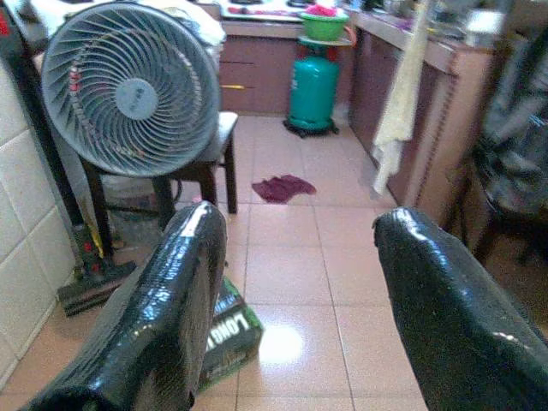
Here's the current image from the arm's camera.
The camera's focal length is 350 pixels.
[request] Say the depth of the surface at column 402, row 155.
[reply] around 136.8 cm
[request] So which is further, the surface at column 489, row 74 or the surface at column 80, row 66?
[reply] the surface at column 489, row 74
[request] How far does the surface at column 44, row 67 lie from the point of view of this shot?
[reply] around 46.8 cm
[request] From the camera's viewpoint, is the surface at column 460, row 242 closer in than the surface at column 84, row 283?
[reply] yep
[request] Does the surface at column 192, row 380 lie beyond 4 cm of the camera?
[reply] yep
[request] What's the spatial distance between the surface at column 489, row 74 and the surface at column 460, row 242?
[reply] around 114.2 cm
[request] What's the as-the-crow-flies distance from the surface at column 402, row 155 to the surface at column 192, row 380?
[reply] around 141.1 cm
